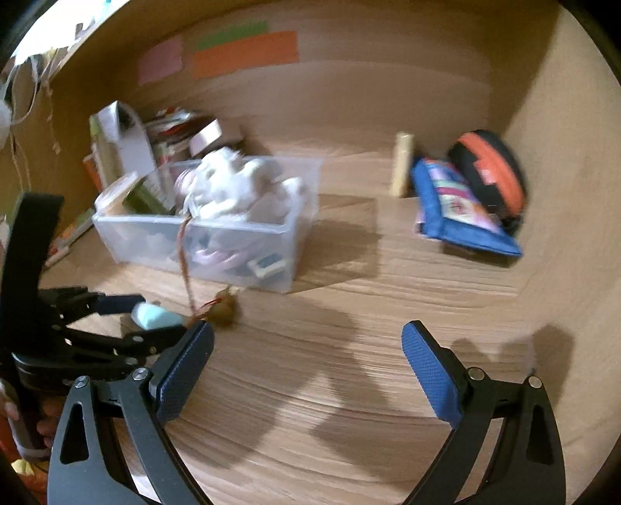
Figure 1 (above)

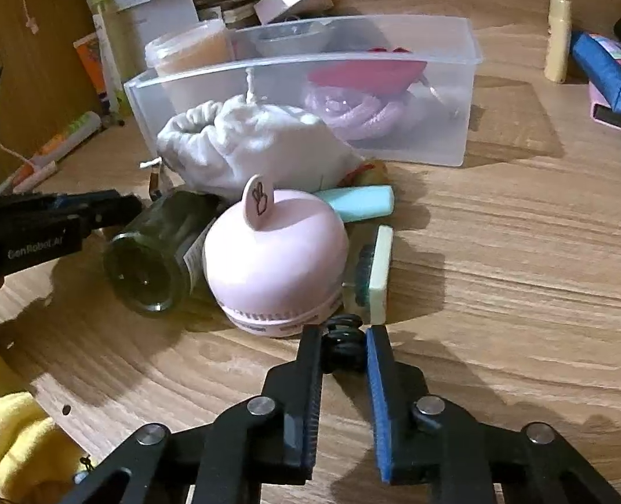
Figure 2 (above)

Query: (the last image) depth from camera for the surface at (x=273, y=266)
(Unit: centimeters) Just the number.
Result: 12.7
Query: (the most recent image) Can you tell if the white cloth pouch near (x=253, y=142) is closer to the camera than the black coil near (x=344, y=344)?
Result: No.
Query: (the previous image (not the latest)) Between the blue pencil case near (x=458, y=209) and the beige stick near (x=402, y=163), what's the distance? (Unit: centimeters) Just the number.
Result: 13.4
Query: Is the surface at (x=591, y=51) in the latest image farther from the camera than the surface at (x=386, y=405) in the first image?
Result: Yes.
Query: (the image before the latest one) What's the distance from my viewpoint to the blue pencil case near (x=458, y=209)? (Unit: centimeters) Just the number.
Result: 20.9
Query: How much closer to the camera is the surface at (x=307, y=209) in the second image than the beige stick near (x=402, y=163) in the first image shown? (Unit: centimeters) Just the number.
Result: 16.9
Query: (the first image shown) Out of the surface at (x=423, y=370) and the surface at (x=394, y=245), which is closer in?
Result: surface at (x=423, y=370)
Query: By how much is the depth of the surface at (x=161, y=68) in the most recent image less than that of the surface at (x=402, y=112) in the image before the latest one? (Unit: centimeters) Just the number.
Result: 8.2
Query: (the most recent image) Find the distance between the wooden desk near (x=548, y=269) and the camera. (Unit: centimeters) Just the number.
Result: 14.2
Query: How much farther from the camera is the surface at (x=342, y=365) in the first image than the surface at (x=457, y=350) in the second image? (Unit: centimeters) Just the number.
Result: 3.4
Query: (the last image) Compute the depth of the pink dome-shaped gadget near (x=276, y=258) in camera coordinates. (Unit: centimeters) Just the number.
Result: 12.8
